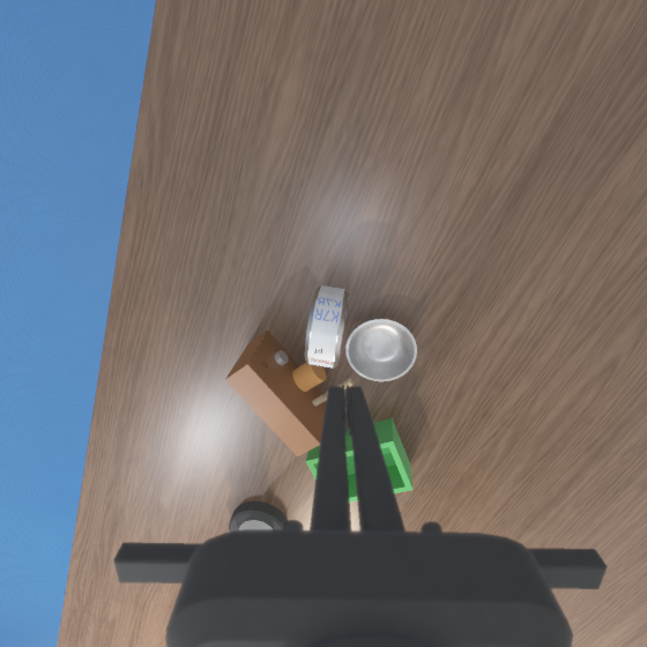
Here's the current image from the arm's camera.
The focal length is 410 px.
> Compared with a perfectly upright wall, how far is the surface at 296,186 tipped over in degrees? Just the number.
90
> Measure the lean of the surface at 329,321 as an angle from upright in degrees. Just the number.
58
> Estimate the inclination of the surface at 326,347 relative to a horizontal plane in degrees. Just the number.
4
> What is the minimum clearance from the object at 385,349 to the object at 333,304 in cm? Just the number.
0.5
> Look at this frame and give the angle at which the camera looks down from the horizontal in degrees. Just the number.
65
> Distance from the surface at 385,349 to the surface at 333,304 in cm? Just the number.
11.4
